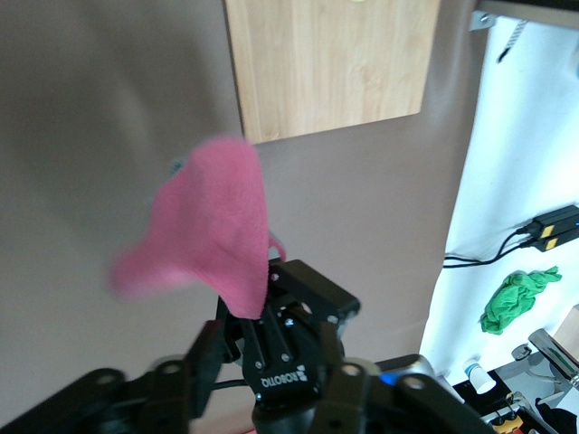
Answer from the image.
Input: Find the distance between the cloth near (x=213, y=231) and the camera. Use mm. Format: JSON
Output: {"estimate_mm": 183}
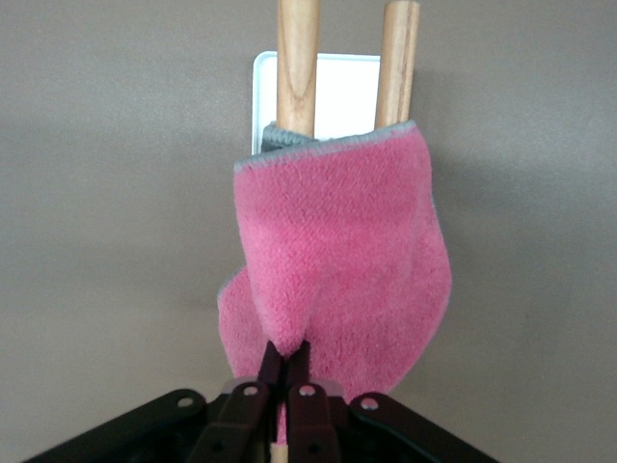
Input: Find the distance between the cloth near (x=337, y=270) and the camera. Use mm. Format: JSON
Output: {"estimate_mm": 148}
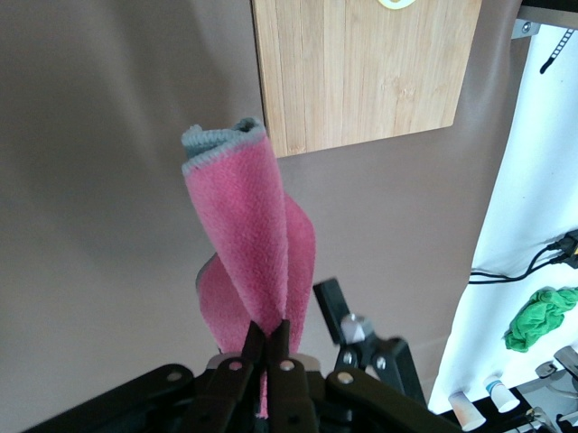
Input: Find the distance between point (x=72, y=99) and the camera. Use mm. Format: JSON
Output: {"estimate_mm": 324}
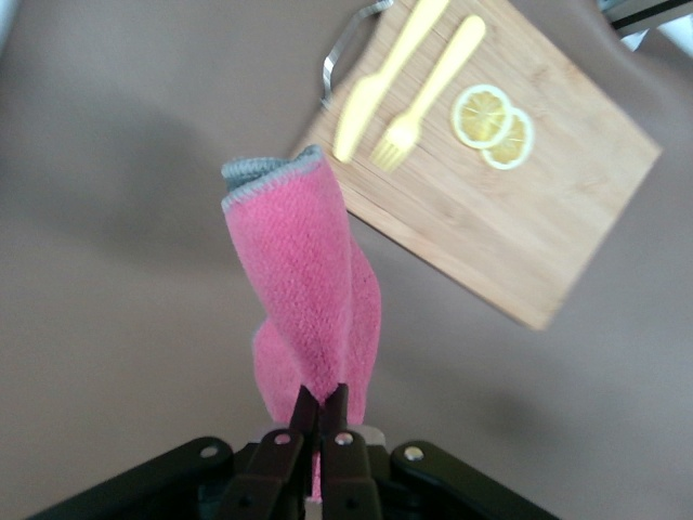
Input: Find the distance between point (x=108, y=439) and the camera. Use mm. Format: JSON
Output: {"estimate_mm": 398}
